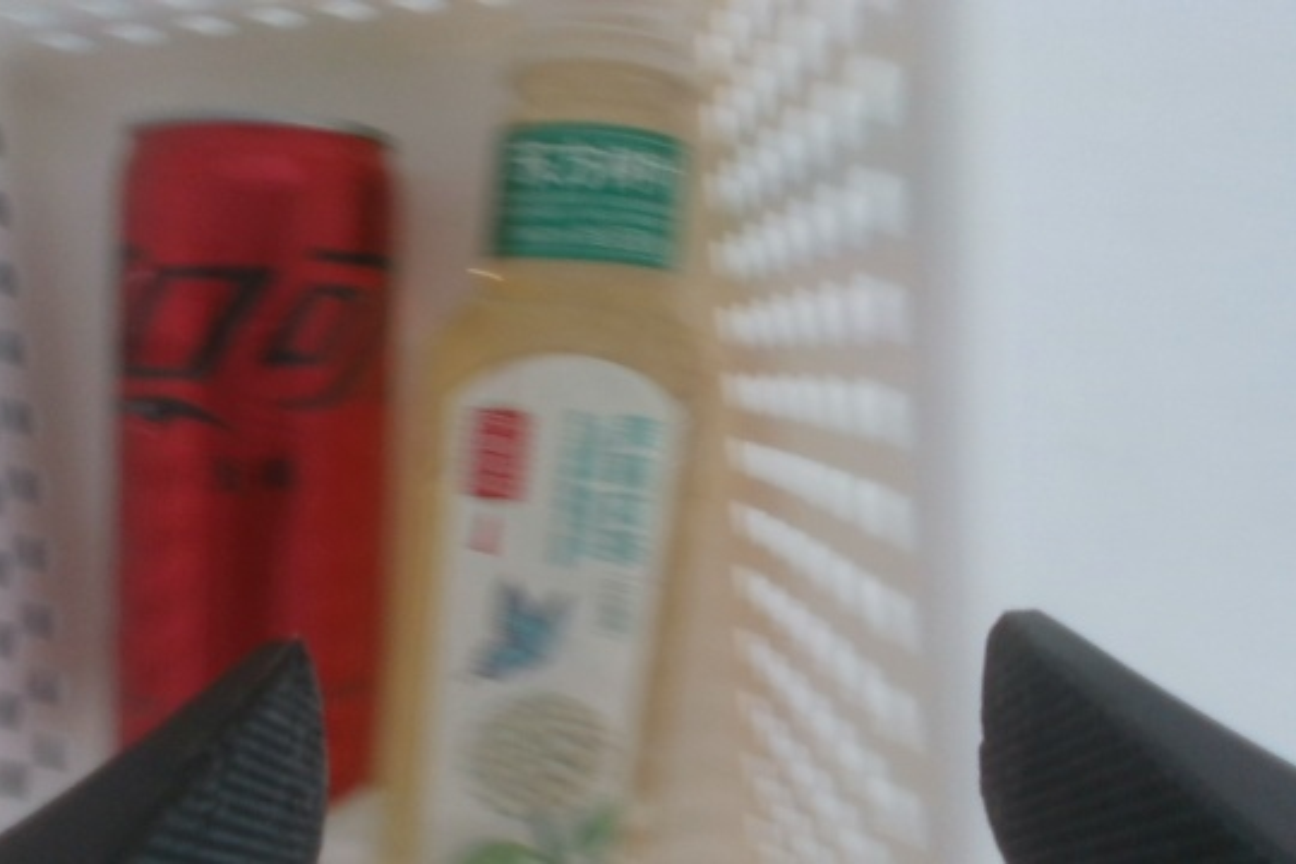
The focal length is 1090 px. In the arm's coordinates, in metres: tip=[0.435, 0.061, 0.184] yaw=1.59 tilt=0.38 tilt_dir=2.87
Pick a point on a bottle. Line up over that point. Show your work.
Bottle: at (558, 442)
Where the gripper would land: (599, 600)
Error right in the image: about -0.007 m
Error up in the image: about 0.029 m
Image right, in the arm's axes = (cos(yaw), sin(yaw)) = (cos(1.59), sin(1.59)) = (-0.019, 1.000)
Image up, in the arm's axes = (-sin(yaw), cos(yaw)) = (-1.000, -0.019)
Move = error right * image right + error up * image up = -0.007 * (-0.019, 1.000) + 0.029 * (-1.000, -0.019) = (-0.029, -0.008) m
Target = tip + move = (0.435, 0.061) + (-0.029, -0.008) = (0.406, 0.053) m
Length of the move = sqrt((-0.029)^2 + (-0.008)^2) = 0.030 m
Already lined up (within 0.02 m)? 0.030 >= 0.02, so no
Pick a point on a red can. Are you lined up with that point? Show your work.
Red can: at (258, 226)
Where the gripper would land: (599, 600)
Error right in the image: about -0.063 m
Error up in the image: about 0.072 m
Image right, in the arm's axes = (cos(yaw), sin(yaw)) = (cos(1.59), sin(1.59)) = (-0.019, 1.000)
Image up, in the arm's axes = (-sin(yaw), cos(yaw)) = (-1.000, -0.019)
Move = error right * image right + error up * image up = -0.063 * (-0.019, 1.000) + 0.072 * (-1.000, -0.019) = (-0.071, -0.064) m
Target = tip + move = (0.435, 0.061) + (-0.071, -0.064) = (0.364, -0.003) m
Length of the move = sqrt((-0.071)^2 + (-0.064)^2) = 0.096 m
Lined up (within 0.02 m)? 0.096 >= 0.02, so no
